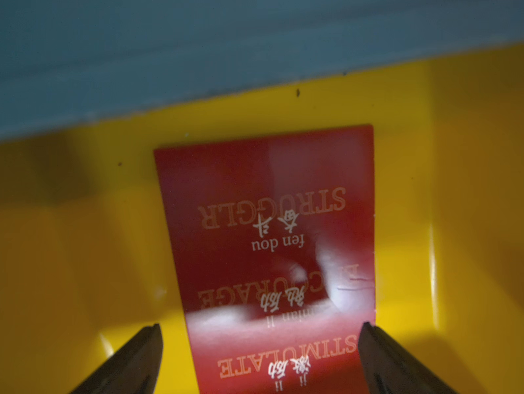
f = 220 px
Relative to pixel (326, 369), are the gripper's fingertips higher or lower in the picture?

Higher

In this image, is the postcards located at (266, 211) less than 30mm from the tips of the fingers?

No

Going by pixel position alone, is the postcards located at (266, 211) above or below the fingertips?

Above

